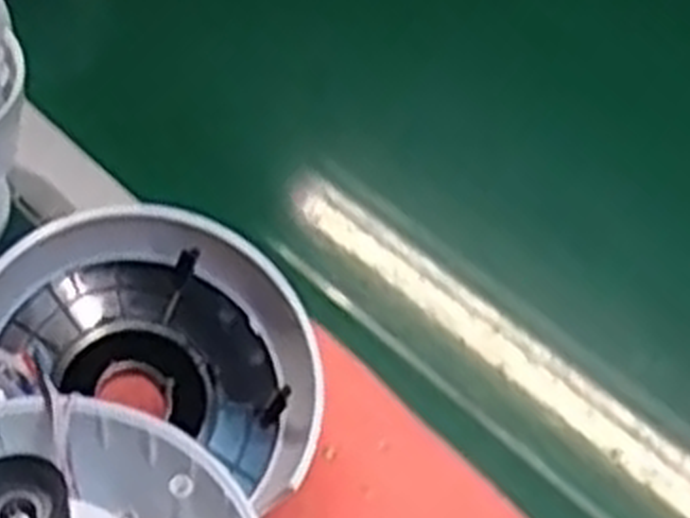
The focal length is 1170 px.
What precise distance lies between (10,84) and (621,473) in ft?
0.92

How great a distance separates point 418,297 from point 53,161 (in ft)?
0.73

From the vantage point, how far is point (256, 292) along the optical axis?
0.40m

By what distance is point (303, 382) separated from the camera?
0.39 metres

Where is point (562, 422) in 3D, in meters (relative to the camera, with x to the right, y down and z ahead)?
(0.081, 0.061, 0.461)

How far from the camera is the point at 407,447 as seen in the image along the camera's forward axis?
0.42 meters

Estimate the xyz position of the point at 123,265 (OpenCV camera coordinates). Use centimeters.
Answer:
(-7.7, 0.2, 40.2)

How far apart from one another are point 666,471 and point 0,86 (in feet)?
0.96

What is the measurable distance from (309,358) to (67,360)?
0.272ft

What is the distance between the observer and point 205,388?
39.7 centimetres

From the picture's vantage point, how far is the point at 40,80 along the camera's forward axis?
677 mm

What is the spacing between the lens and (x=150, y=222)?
0.39m

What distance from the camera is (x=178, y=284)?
1.338ft

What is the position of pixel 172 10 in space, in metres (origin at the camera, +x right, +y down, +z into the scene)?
(-0.106, -0.153, 0.707)

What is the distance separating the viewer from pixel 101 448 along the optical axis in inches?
12.98

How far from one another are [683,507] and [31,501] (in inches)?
10.34

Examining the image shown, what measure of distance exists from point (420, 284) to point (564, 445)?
9.1 centimetres

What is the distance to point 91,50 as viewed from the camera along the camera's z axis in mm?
690
